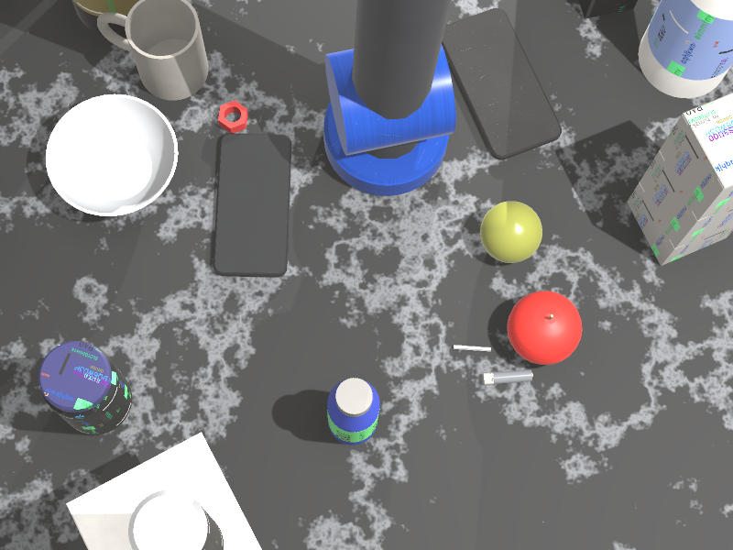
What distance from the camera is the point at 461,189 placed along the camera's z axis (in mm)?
1185

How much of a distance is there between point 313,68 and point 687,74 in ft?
1.170

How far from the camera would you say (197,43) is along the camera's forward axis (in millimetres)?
1140

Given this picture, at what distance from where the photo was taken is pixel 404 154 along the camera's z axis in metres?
1.155

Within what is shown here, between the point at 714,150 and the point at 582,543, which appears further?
the point at 582,543

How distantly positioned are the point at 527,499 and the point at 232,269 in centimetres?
33.7

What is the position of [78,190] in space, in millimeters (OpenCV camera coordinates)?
(-268, -79, 1162)

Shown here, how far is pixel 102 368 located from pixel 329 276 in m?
0.241

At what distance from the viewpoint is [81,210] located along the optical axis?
1.129m

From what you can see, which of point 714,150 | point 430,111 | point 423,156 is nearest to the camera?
point 714,150

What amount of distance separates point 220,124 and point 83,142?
13.0cm

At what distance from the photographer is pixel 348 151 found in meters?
1.086

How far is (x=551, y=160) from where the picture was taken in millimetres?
1195

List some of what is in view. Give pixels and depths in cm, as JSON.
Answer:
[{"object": "mug", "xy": [162, 38], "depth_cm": 121.4}, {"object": "phone", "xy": [499, 84], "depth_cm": 120.9}]

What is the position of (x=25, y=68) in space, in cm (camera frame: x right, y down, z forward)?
(-33.2, -20.1, 121.2)

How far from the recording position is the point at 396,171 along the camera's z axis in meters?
1.151

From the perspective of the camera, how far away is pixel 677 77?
1183 millimetres
